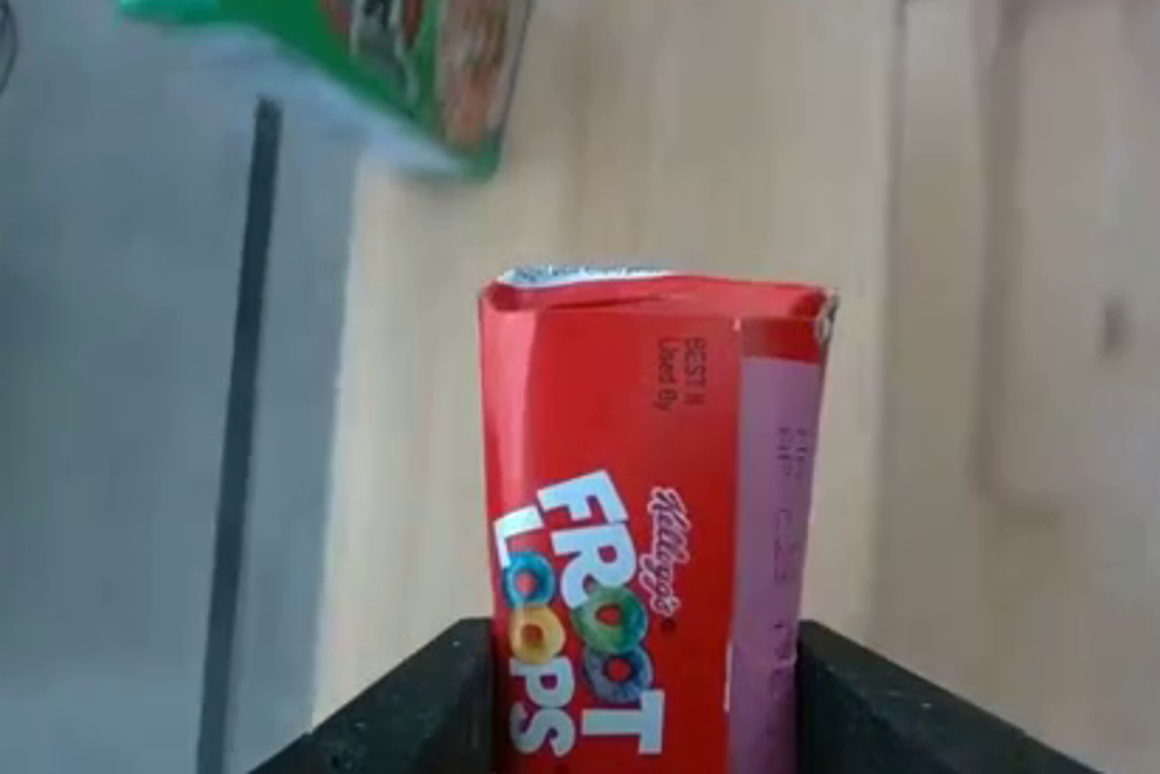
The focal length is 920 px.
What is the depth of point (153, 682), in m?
1.844
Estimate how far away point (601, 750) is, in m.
0.096
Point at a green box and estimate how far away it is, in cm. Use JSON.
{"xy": [409, 43], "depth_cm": 26.8}
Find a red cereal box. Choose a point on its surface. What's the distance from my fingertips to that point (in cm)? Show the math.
Where the fingertips would meet: at (641, 658), depth: about 11.0 cm
Red cereal box: at (651, 367), depth: about 9.6 cm
Forward = object depth - fingertip depth = 9.6 - 11.0 = -1.4 cm
Right of the fingertips: about 0.0 cm
Down from the fingertips: about -3.3 cm
Distance = sqrt(forward^2 + right^2 + down^2) = sqrt((-1.4)^2 + 0.0^2 + (-3.3)^2) = 3.6 cm
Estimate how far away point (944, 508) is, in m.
0.377
